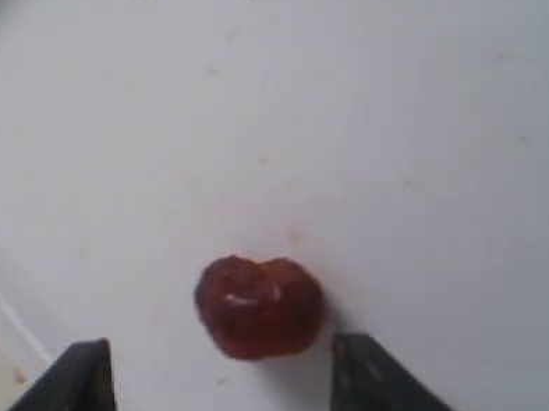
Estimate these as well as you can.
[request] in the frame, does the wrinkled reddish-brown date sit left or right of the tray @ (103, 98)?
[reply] right
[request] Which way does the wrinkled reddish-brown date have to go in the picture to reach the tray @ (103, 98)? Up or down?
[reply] up
